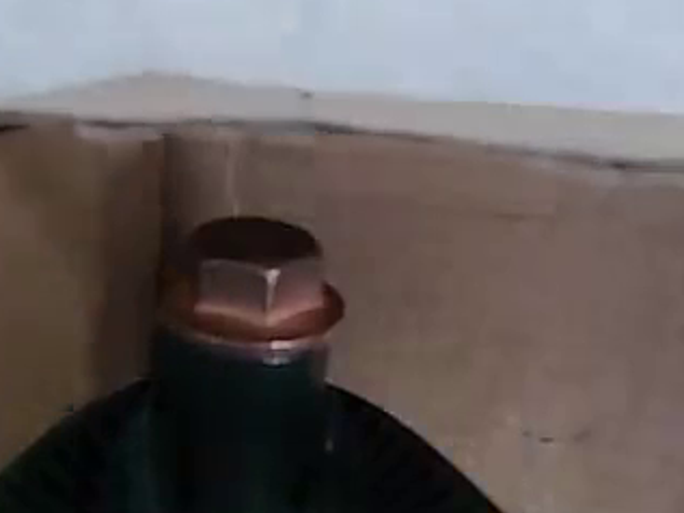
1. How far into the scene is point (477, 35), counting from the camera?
15.0 centimetres
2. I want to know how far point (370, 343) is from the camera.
15.8 centimetres
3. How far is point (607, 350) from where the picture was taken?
16.4 centimetres
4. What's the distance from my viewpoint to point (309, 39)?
14.3 centimetres
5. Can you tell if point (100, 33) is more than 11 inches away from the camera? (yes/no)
no
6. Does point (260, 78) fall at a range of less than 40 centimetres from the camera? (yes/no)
yes
